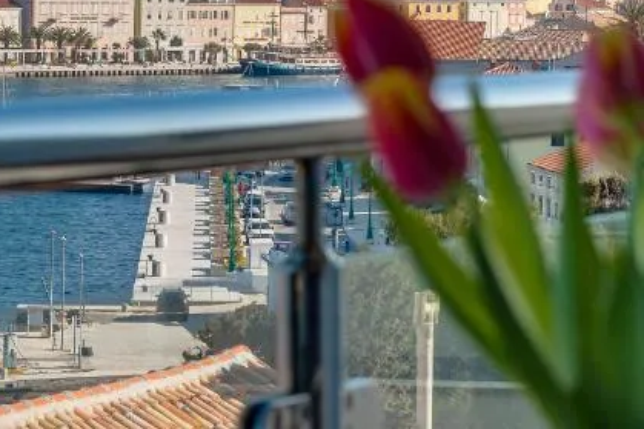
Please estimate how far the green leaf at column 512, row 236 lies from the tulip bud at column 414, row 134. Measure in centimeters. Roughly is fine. Approximately 7 cm.
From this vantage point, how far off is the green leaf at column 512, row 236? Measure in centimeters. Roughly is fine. Approximately 135 cm.
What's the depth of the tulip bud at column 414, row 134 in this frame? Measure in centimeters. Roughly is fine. Approximately 133 cm.
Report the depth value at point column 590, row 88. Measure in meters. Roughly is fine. Approximately 1.35 m.
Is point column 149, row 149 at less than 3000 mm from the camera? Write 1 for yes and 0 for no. 1
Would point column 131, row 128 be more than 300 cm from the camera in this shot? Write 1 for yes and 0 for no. 0
